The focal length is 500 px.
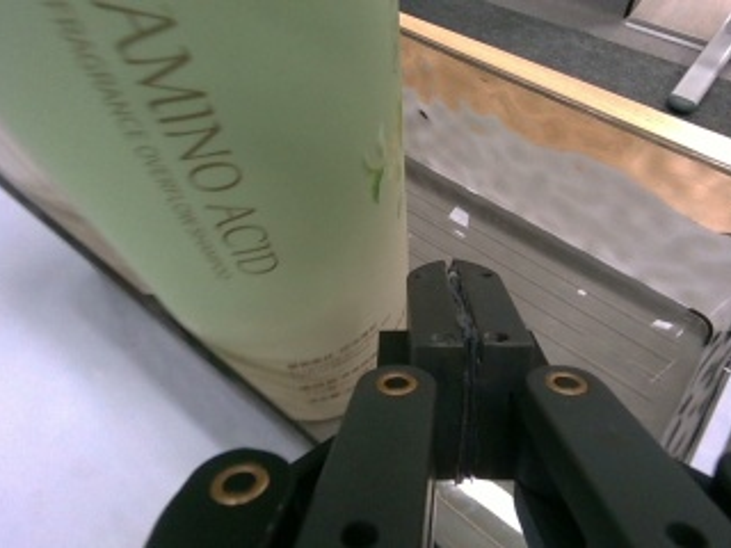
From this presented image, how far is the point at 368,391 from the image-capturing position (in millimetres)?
70

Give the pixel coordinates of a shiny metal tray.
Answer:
(611, 229)

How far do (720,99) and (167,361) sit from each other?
140.8cm

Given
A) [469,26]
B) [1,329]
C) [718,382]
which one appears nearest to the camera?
[718,382]

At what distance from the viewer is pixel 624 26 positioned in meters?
1.325

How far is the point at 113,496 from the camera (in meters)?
0.196

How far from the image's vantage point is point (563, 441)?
0.059m

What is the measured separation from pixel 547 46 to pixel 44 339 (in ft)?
4.633

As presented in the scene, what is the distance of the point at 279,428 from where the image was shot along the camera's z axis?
20.2 cm

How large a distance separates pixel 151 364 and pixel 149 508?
59 mm

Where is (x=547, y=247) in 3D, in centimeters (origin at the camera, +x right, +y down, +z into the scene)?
(8.8, -1.3, 23.3)

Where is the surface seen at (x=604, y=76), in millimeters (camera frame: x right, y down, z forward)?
(616, -511, 1229)

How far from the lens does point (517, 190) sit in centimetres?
23.5

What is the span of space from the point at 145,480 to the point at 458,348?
0.169 metres

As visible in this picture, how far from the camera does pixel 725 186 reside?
162mm

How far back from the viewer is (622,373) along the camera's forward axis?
0.198m

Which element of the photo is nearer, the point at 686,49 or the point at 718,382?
the point at 718,382

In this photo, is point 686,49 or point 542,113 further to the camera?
point 686,49

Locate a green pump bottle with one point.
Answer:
[206, 172]
